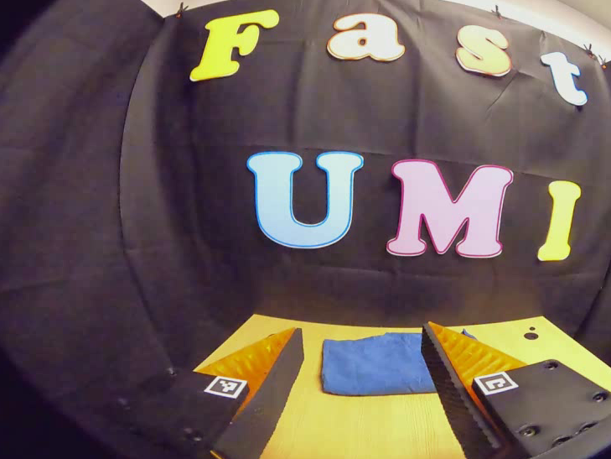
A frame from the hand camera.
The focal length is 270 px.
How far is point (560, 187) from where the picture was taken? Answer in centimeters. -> 54 cm
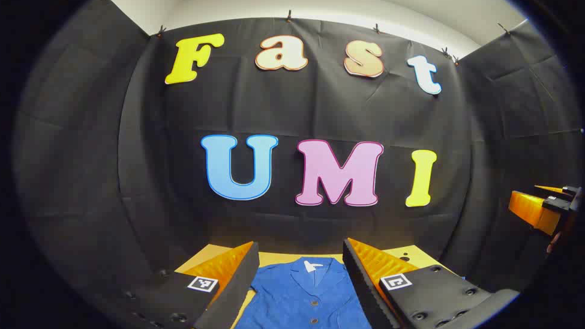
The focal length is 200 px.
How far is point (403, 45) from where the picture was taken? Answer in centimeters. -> 74 cm
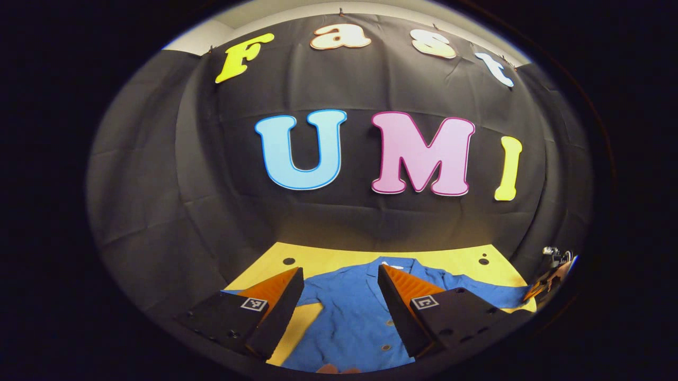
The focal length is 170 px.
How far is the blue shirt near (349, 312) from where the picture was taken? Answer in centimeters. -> 39 cm
